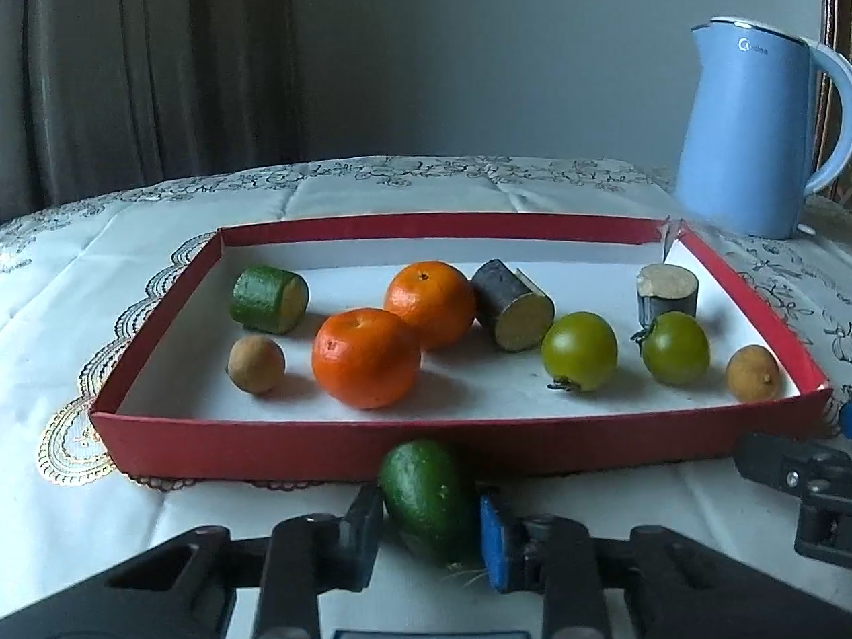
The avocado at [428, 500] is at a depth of 0.146 m.
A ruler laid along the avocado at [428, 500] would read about 0.040 m.
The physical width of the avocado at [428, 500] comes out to 0.027 m.
